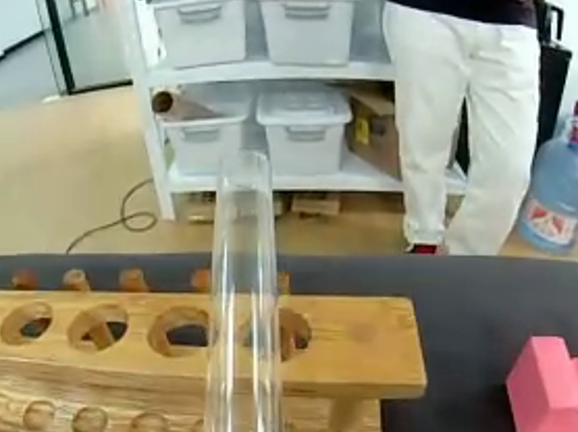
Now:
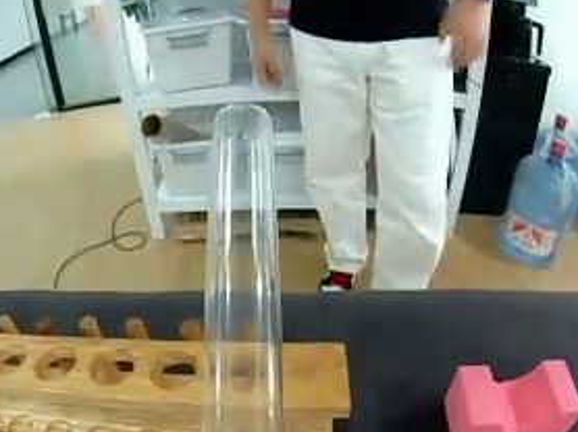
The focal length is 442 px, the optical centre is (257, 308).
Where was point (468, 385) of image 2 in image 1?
[542, 359]
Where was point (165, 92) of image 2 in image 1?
[176, 68]
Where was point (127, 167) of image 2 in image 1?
[138, 147]
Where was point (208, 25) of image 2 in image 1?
[222, 0]
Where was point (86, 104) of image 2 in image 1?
[97, 87]
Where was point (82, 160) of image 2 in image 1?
[91, 143]
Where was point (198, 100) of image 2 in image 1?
[211, 77]
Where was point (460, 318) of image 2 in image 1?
[514, 288]
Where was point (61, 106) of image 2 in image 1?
[71, 90]
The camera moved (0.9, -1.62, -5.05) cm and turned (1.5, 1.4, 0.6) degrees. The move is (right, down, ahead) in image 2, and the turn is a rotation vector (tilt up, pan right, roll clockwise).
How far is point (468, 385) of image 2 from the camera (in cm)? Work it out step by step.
Match in image 1: (542, 359)
Lens distortion: too large to triangulate
Estimated depth ≈ 22.7 cm
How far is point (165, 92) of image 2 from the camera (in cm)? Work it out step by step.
Match in image 1: (176, 68)
Lens distortion: too large to triangulate
Estimated depth ≈ 126.2 cm
